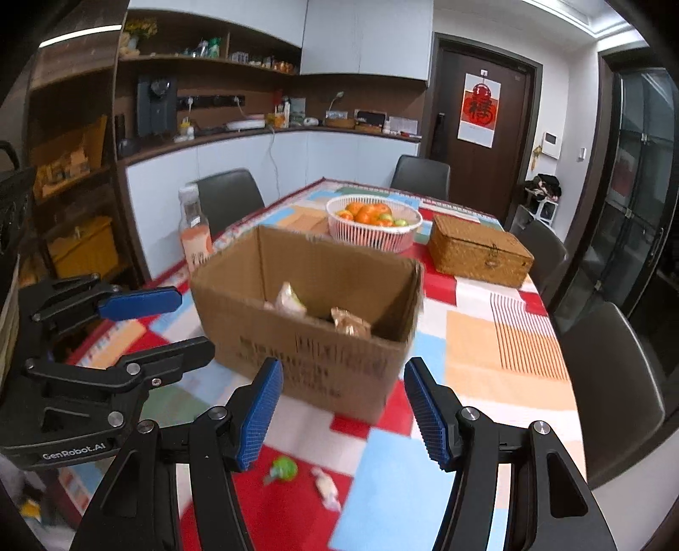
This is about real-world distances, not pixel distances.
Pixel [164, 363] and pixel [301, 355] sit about 144 mm from each other.
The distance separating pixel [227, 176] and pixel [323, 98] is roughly 1601 mm.
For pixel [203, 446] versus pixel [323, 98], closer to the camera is pixel [203, 446].
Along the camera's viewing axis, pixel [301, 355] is 235 mm out.
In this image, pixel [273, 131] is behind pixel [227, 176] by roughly 510 mm.
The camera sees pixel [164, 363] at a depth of 102 mm.
